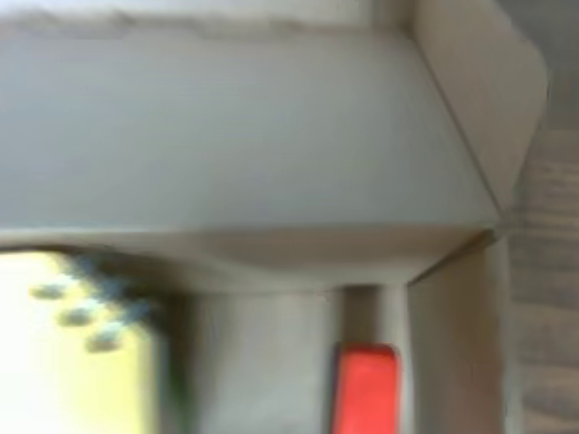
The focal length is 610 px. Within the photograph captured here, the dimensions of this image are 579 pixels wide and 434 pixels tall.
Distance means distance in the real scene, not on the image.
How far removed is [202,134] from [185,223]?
40 mm

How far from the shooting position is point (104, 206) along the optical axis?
0.151 m

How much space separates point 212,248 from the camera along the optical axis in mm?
162

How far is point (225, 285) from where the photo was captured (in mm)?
220

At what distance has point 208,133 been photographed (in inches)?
7.01

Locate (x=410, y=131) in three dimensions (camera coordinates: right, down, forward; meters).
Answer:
(0.035, -0.025, 0.177)

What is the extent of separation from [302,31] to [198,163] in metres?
0.105

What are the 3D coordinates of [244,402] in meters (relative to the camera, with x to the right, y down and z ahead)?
(-0.016, 0.069, 0.229)

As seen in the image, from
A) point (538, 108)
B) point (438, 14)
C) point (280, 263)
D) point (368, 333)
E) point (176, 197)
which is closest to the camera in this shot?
point (538, 108)

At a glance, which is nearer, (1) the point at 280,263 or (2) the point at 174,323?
(1) the point at 280,263

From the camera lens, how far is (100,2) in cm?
25.0

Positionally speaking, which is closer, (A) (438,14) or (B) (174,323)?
(A) (438,14)

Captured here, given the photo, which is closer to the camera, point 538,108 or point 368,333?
point 538,108

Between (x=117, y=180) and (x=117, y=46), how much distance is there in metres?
0.086

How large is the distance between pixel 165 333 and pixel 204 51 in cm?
10.2

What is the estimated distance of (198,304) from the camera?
237mm

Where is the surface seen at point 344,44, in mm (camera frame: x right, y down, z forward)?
(21, -65, 236)

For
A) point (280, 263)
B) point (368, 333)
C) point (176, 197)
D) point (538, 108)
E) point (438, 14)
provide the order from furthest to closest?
point (368, 333) → point (438, 14) → point (280, 263) → point (176, 197) → point (538, 108)

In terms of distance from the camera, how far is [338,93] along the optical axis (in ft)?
0.655

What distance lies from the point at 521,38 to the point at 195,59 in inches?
4.60

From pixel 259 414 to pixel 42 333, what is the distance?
0.105 metres

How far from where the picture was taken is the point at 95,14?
0.252 meters

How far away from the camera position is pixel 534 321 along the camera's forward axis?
238 millimetres
